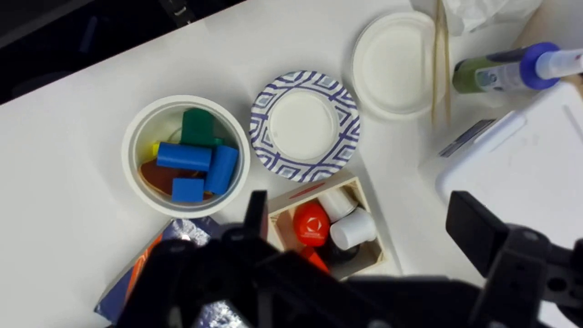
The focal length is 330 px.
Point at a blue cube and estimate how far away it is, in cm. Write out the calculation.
Position in the image: (187, 189)
Endpoints: (172, 190), (203, 190)
Size in pixels = 203 - 172 = 31 px
Actual size: about 3.8 cm
Distance = focal length * actual size / size in pixels = 330 * 3.8 / 31 = 40.5 cm
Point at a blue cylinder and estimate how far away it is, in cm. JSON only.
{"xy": [184, 156], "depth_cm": 40.9}
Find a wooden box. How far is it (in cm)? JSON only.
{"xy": [284, 202], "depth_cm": 46.1}
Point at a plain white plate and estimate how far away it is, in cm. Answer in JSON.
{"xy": [394, 64], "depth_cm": 48.6}
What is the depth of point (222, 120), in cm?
43.1
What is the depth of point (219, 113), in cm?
41.9
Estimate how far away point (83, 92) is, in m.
0.440
